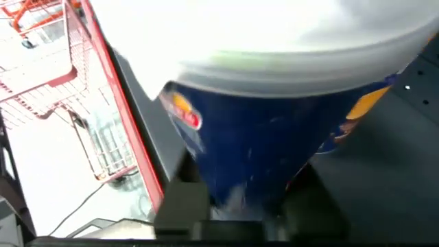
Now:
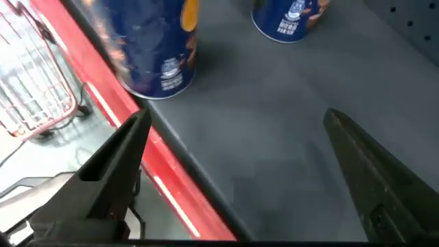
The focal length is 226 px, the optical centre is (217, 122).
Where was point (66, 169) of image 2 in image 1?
[128, 215]
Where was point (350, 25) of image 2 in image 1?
[393, 133]
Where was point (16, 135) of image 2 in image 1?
[99, 178]
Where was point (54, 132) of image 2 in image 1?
[126, 177]
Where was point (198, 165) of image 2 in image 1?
out of view
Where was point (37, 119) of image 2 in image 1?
[116, 165]
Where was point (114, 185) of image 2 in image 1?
on the gripper
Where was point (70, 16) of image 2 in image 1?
[136, 125]
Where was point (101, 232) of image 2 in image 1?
on the gripper
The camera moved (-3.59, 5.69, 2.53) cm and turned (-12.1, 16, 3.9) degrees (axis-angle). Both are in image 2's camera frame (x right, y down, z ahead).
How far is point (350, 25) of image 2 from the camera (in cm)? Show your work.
Same point in image 1: (393, 133)
Lens distortion: small
Without the rotation = (393, 133) rotated by (12.1, -16, -3.9) degrees = (308, 78)
Parallax in y = 78 - 25 = 53 px
Pixels from centre = 78 - 122 = -44 px
Depth = (focal length × move down - pixels from centre × move ahead) / parallax = (226 × 5.69 - (-44) × 2.53) / 53 = (1285.94 - (-111.32)) / 53 = 1397.26 / 53 = 26.4 cm
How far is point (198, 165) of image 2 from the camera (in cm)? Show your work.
Same point in image 1: out of view, so can't triangulate
Depth by eye ≈ 17.0 cm
